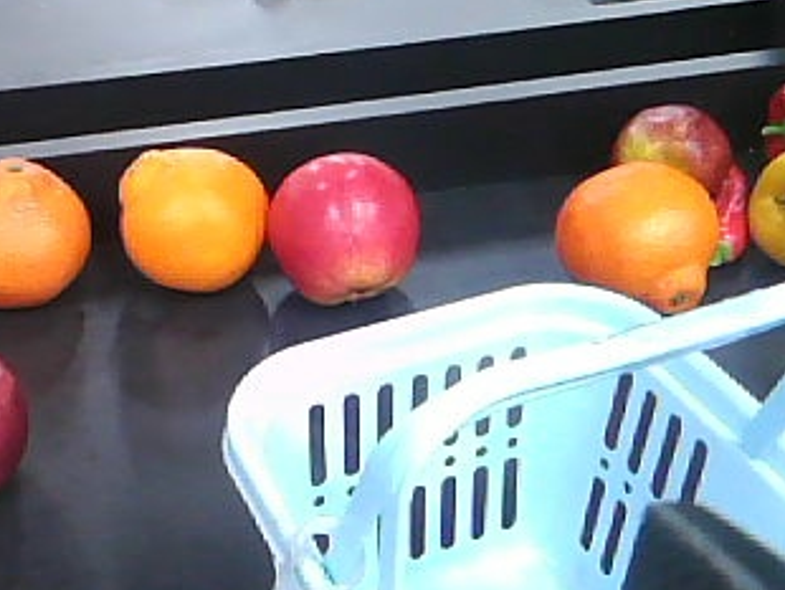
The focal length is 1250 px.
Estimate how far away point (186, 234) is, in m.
0.767
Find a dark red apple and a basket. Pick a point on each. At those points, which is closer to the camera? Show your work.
Dark red apple: at (677, 135), depth ≈ 82.4 cm
Basket: at (419, 457), depth ≈ 35.6 cm
Comparison: 35.6 < 82.4
Answer: basket
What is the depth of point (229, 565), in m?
0.623
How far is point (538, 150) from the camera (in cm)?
90.1
